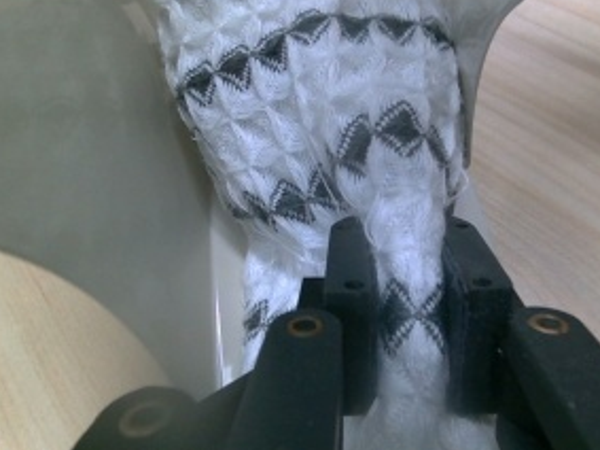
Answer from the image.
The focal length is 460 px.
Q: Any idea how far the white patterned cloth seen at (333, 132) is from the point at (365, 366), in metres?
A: 0.048 metres.
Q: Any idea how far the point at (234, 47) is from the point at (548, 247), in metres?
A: 0.101 metres.
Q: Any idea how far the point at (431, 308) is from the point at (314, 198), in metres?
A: 0.041 metres.
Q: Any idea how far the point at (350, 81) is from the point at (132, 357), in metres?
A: 0.101 metres.
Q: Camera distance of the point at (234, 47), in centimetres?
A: 11.3 centimetres.
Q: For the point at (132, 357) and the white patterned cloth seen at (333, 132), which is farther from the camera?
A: The point at (132, 357).
